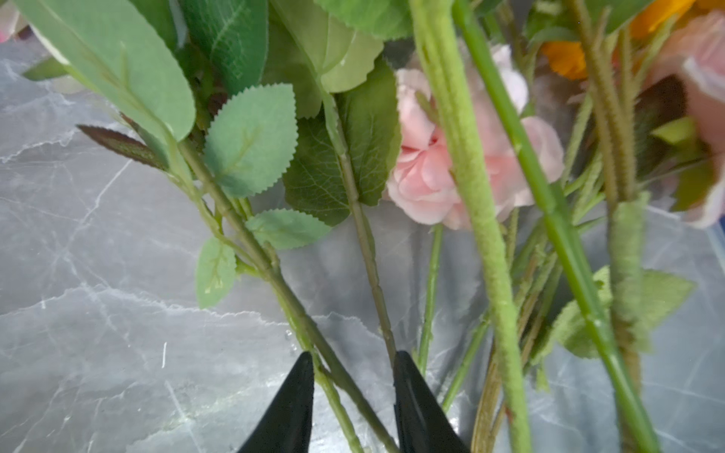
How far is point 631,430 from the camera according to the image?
0.071 m

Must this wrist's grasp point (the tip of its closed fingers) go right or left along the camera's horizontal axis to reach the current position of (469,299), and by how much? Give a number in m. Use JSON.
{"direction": "right", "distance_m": 0.058}

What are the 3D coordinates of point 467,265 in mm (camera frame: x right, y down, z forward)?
(57, 22, 127)

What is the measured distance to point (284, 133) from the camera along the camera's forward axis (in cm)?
9.1

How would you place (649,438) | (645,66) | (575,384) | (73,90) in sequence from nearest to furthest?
1. (649,438)
2. (645,66)
3. (575,384)
4. (73,90)

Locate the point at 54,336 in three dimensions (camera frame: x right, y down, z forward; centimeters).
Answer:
(-15.6, 5.8, 13.2)

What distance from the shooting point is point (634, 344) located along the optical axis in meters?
0.075

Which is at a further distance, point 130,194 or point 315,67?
point 130,194

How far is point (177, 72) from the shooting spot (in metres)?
0.072

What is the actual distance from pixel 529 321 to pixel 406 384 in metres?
0.077

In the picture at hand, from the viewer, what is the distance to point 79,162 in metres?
0.139

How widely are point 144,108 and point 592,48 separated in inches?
5.57

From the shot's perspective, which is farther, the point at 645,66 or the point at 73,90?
the point at 73,90

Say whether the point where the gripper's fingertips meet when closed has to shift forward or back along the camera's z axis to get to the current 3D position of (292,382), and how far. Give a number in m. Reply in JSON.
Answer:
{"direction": "back", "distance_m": 0.018}

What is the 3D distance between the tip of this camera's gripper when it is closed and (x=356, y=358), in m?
0.035

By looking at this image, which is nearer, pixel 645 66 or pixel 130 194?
pixel 645 66

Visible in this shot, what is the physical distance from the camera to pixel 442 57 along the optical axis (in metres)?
0.066

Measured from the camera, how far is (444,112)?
0.071m

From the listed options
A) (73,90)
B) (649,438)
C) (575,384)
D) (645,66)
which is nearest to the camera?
(649,438)

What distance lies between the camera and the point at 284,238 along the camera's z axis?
0.102 m

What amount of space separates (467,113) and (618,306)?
2.87 inches

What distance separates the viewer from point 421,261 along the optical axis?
0.128m

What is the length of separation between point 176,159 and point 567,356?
187 millimetres

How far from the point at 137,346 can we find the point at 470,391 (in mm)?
169

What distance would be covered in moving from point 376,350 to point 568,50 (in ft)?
0.492

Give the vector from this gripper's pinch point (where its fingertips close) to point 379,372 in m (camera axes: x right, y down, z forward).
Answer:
(0.014, 0.020, 0.031)

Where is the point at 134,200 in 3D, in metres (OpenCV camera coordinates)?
(-0.118, -0.009, 0.136)
